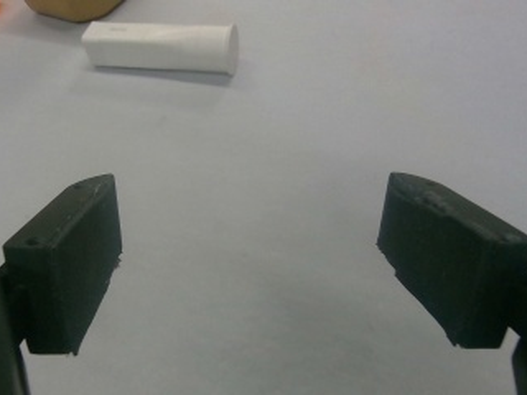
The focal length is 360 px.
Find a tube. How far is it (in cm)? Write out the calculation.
Pixel: (160, 46)
Edges: (84, 46), (237, 50)
Size in pixels = sqrt((237 - 84)^2 + (50 - 46)^2) = 153 px
True size: about 8.9 cm
Depth = focal length * true size / size in pixels = 360 * 8.9 / 153 = 20.9 cm
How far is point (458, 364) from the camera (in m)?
0.12
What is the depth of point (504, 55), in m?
0.20
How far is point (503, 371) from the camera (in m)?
0.12
